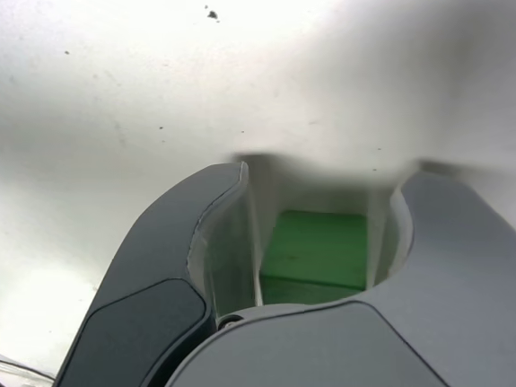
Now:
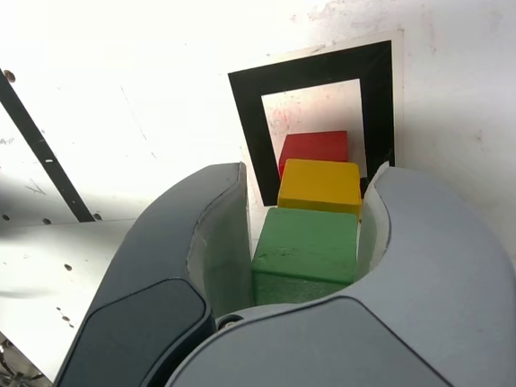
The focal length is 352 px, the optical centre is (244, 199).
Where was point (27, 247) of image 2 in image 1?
out of view
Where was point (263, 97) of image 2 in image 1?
out of view
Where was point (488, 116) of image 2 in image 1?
out of view
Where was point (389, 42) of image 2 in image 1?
out of view
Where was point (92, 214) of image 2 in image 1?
out of view
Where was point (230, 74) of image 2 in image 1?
out of view
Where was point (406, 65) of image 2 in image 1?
out of view
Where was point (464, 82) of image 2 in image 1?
out of view
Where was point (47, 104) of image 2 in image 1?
out of view
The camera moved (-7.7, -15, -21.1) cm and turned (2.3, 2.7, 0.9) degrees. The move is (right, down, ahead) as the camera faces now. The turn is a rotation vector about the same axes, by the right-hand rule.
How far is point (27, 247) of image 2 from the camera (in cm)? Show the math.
Match in image 1: out of view, so can't triangulate
Estimated depth ≈ 38.7 cm
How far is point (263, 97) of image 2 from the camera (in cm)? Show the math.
Match in image 1: out of view, so can't triangulate
Estimated depth ≈ 22.7 cm
